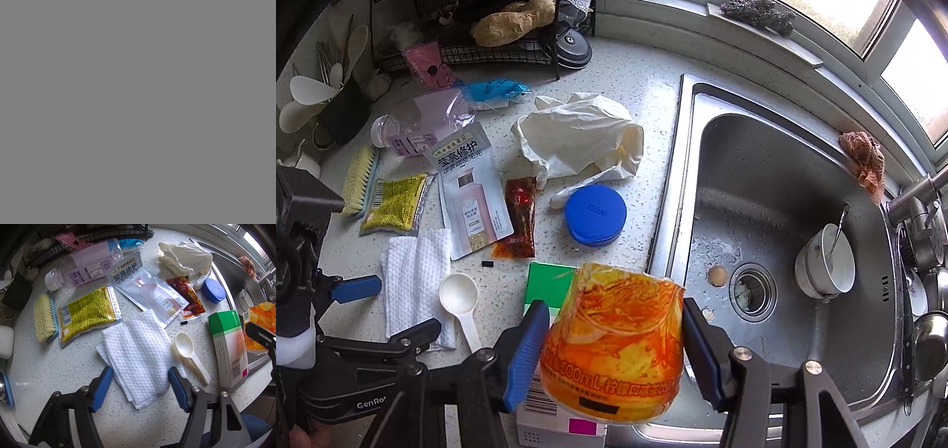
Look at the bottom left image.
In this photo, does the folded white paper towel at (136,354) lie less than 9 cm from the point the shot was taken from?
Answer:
no
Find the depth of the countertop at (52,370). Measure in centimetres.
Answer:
Its depth is about 11.6 cm.
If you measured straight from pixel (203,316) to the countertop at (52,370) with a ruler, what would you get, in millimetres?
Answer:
Around 247 mm, point to point.
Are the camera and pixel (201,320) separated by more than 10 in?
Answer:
no
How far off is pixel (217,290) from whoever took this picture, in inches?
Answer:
4.9 in, roughly.
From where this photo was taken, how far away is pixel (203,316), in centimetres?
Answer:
It's roughly 13.5 cm from the lens.
